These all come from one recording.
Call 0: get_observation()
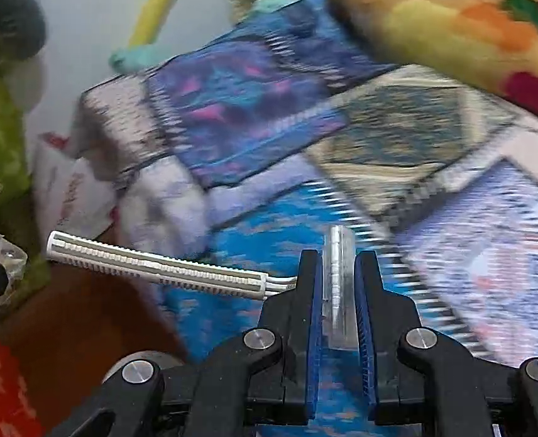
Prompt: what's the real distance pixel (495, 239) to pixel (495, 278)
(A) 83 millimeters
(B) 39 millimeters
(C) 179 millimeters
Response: (B)

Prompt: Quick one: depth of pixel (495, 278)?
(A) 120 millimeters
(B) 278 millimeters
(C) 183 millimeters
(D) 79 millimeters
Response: (B)

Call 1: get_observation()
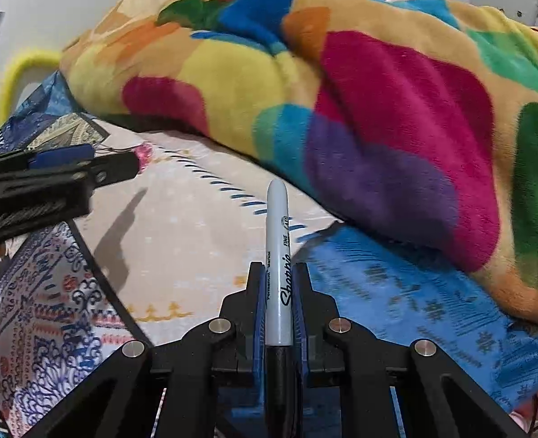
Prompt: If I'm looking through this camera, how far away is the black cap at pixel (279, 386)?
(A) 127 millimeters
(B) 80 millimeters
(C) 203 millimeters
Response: (B)

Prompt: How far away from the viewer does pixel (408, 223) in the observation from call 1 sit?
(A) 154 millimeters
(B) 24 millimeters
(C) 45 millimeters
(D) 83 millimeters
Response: (A)

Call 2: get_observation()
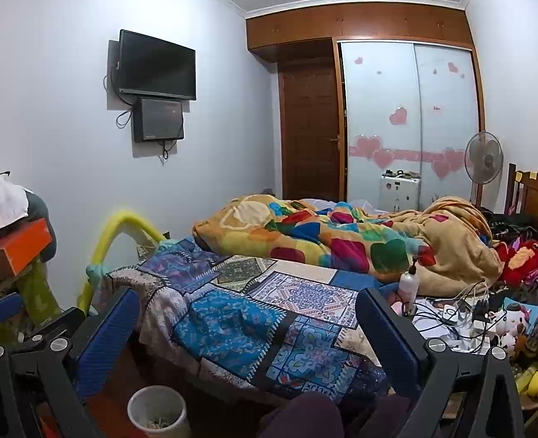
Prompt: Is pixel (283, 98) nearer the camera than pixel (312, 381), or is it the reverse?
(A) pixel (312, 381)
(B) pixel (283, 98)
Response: (A)

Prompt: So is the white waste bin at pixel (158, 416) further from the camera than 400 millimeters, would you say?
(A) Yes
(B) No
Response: (A)

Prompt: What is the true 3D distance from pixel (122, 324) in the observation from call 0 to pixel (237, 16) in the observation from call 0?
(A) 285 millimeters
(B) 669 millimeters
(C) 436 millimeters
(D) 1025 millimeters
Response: (D)

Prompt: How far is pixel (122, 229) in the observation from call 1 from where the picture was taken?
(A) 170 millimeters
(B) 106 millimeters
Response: (A)

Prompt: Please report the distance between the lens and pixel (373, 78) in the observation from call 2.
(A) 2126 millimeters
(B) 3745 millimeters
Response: (A)

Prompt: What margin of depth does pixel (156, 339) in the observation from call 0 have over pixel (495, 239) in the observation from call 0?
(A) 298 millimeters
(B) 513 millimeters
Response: (B)

